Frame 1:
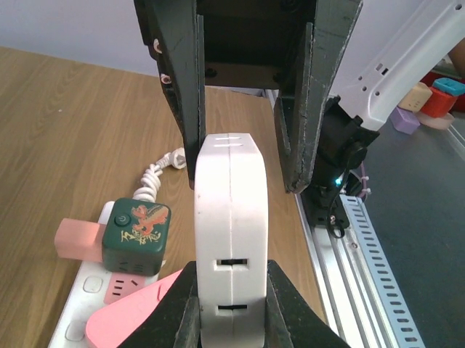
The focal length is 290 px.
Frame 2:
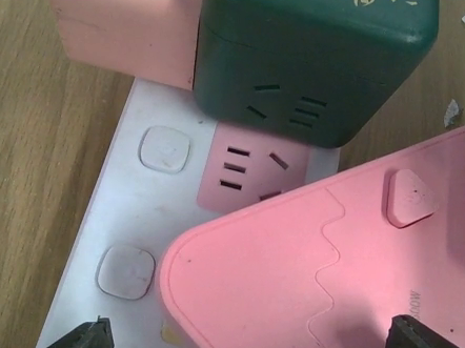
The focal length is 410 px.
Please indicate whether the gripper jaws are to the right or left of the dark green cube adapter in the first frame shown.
right

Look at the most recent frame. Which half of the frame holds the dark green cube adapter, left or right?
right

